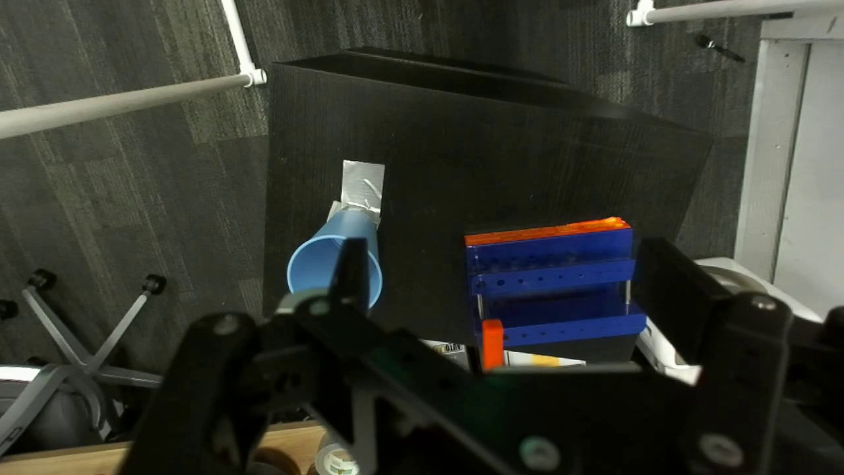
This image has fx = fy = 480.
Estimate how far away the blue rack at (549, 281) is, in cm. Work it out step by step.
Physical size ~ 12.1 cm
Edges: (550, 237), (561, 340)
Size in the image = sqrt((561 - 550)**2 + (340 - 237)**2) = 104 px
Depth = focal length * physical size / size in the image = 480 * 12.1 / 104 = 55.8 cm
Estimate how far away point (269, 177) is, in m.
0.58
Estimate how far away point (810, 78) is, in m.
1.36
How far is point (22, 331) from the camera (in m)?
1.81
